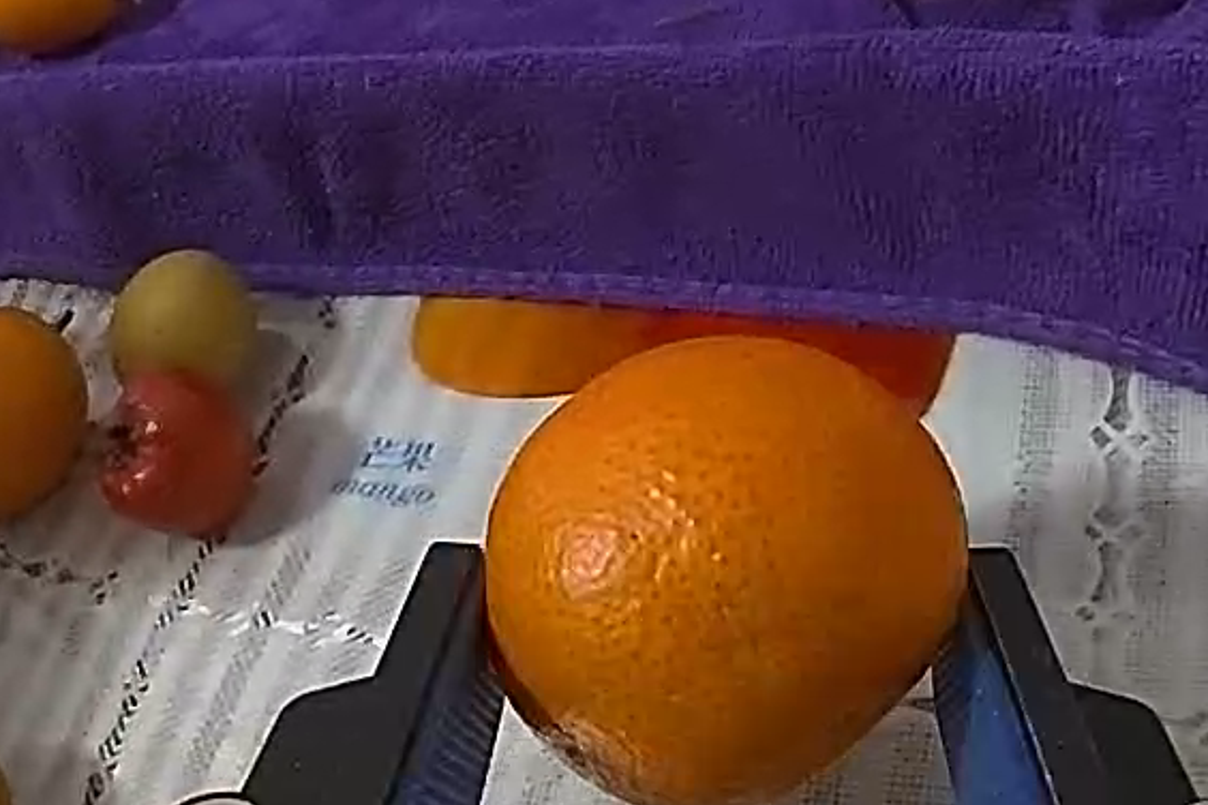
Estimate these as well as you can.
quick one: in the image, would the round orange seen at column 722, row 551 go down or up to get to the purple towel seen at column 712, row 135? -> Up.
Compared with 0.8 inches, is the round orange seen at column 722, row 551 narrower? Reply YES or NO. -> NO.
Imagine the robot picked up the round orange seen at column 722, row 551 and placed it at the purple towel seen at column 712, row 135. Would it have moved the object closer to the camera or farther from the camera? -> Farther.
